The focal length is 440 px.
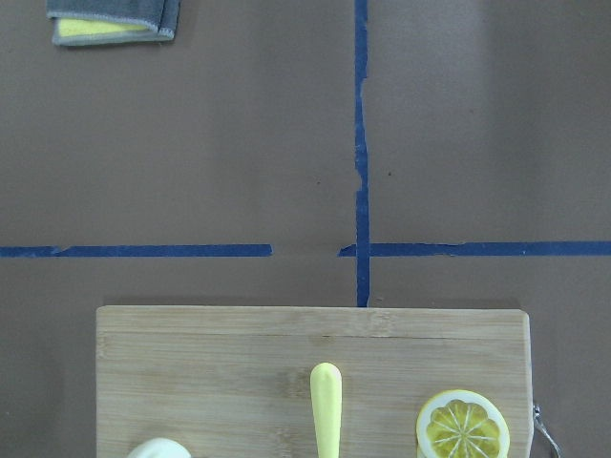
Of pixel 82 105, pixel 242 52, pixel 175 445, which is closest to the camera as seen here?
pixel 175 445

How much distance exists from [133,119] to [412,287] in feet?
0.895

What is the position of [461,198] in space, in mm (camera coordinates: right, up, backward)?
(114, 21, -324)

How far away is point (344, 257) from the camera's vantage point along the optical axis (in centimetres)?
34.0

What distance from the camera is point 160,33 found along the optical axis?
1.209 feet

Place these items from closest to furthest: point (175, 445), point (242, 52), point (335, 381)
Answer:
point (335, 381)
point (175, 445)
point (242, 52)

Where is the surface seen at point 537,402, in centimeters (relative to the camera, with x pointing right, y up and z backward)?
(16.2, -12.3, -30.9)

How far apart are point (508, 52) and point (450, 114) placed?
60 millimetres

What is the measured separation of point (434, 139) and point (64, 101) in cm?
32.4

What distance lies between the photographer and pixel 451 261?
32.4 centimetres

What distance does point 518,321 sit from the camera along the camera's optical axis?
301mm

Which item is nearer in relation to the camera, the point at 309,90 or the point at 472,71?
the point at 472,71

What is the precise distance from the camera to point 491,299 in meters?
0.318

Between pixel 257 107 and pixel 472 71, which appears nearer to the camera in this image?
pixel 472 71

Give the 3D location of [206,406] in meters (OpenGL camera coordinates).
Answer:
(-0.077, -0.139, -0.341)

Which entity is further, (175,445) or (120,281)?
(120,281)

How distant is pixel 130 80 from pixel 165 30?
0.176ft

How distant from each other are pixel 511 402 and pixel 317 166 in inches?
8.53

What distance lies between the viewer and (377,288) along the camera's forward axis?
1.097 ft

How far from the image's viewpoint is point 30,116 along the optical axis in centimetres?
40.3

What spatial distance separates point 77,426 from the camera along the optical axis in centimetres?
38.3

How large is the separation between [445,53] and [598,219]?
0.161m

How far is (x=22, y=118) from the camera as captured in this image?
15.93 inches
